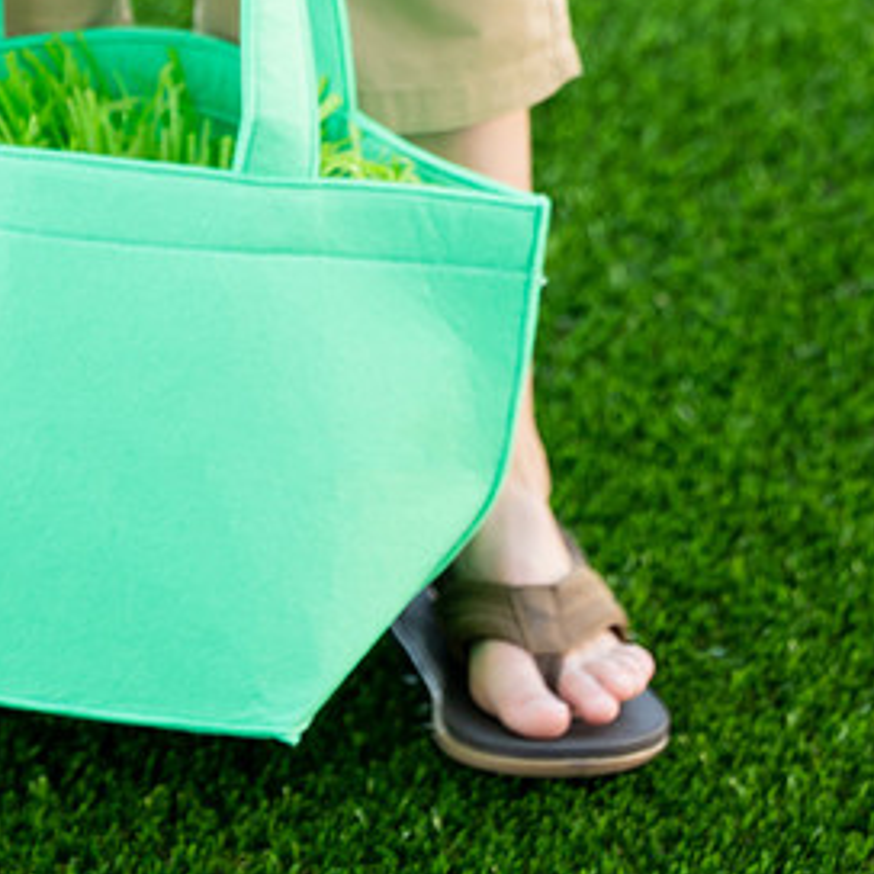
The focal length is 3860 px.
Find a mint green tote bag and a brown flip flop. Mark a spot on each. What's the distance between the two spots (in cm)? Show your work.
Mint green tote bag: at (98, 329), depth ≈ 123.0 cm
Brown flip flop: at (547, 644), depth ≈ 141.4 cm
Offset across the image ≈ 20.5 cm
Depth offset = 141.4 - 123.0 = 18.4 cm
Straight-line distance = √(offset across the image² + depth offset²) = √(20.5² + 18.4²) = 27.5 cm
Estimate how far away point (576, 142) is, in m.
1.729
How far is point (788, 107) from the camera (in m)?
1.760
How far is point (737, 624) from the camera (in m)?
1.460
